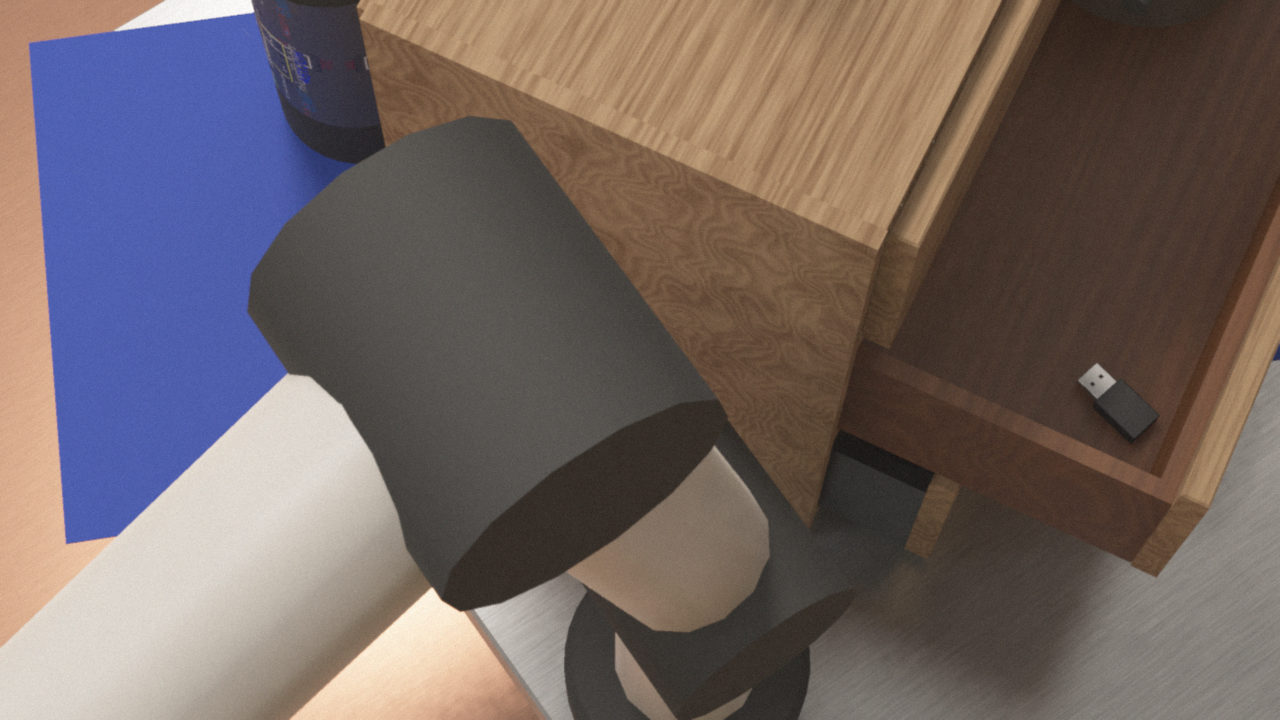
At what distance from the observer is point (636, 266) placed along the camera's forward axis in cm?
89.9

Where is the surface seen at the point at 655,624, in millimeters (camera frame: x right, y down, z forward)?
(6, 97, 837)

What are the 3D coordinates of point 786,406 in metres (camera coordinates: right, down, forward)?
(0.061, 0.019, 0.955)

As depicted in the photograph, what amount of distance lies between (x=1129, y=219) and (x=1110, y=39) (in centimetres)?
9.2

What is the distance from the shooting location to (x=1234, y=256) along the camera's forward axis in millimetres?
1019

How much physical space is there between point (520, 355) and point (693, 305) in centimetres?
37.3

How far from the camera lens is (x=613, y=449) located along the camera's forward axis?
54.1 centimetres

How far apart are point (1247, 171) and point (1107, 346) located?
111 millimetres

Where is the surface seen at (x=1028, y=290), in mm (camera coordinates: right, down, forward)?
(172, -31, 1012)

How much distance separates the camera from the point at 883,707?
1063 mm

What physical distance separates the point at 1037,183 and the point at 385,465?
0.549m

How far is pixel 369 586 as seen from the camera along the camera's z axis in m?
0.565

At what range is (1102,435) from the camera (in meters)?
0.987

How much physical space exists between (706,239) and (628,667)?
220mm

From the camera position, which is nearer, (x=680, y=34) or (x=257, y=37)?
(x=680, y=34)

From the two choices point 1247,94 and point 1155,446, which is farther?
point 1247,94

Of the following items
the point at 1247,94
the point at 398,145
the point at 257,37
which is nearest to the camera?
the point at 398,145

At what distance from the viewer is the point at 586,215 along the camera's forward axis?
34.55 inches

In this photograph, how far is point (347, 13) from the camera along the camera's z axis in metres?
1.027

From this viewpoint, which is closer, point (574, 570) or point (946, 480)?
point (574, 570)

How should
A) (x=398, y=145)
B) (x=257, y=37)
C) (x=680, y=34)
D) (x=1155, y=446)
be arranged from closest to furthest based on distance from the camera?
1. (x=398, y=145)
2. (x=680, y=34)
3. (x=1155, y=446)
4. (x=257, y=37)

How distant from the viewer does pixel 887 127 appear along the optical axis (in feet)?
2.639

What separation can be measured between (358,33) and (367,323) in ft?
1.709
